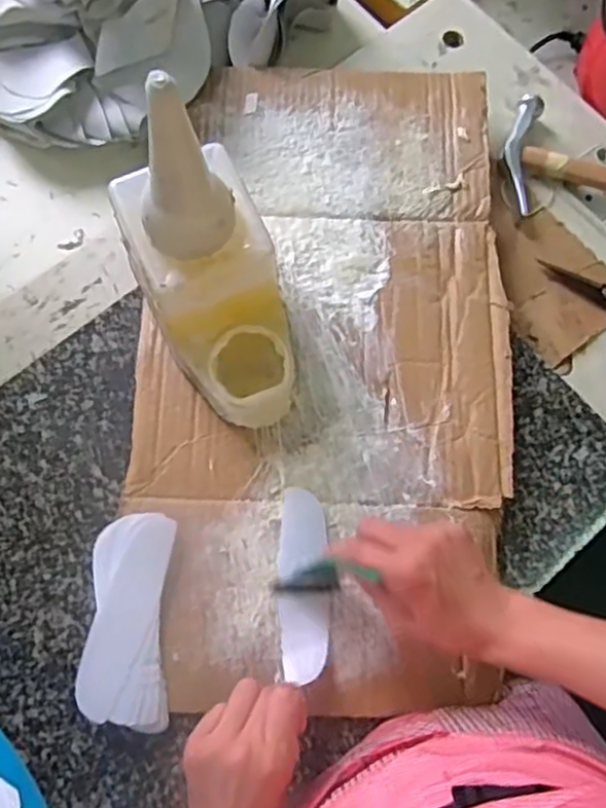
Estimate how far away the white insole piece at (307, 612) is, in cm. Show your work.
Edge pixels: (304, 489), (303, 687)
True size ≈ 16.4 cm
Size in the image = √((304 − 303)² + (687 − 489)²) = 198 px
Focal length ≈ 700 px
Depth = focal length × true size ÷ size in the image = 700 × 16.4 ÷ 198 = 58.0 cm
